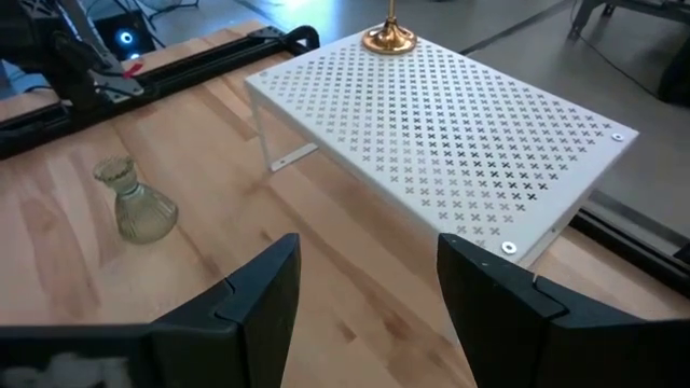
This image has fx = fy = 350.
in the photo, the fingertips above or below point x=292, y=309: above
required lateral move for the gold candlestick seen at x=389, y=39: right
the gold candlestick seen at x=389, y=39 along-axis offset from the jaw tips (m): 0.349
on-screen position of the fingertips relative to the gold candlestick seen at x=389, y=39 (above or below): below
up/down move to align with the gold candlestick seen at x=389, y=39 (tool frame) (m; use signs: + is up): 0.078
